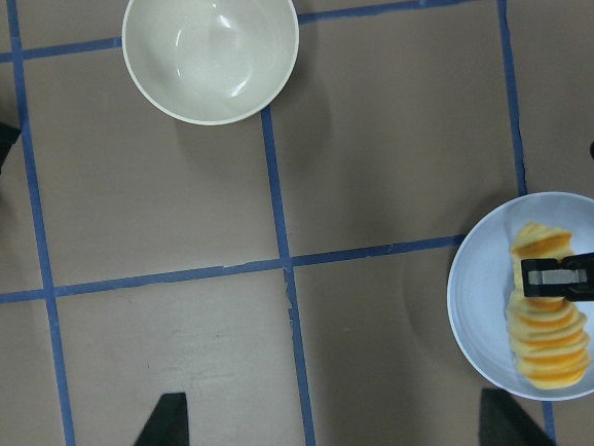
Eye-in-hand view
**Question:** I need the actual distance from the point at <463, 30> to the point at <271, 181>, not the on-screen one.
**Answer:** 9.5 in.

**Question:** Would you say the point at <200, 282> sits under 8 in away from the camera? (Y/N)
**Answer:** N.

**Question:** How much distance separates the camera from the point at <325, 84>?
**Answer:** 18.7 in.

**Question:** From the point at <433, 8>, how far is the point at <325, 84>?
**Answer:** 5.1 in.

**Question:** From the point at <200, 282>, how far is the point at <564, 109>?
**Answer:** 15.8 in.

**Question:** The point at <271, 181> — depth?
**Answer:** 18.8 in.

